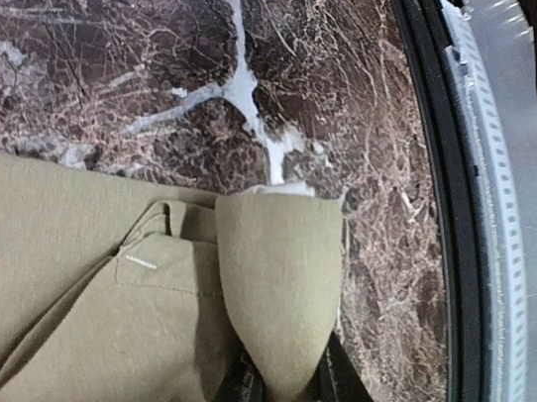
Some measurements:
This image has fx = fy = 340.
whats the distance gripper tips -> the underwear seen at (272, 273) 0.036m away.
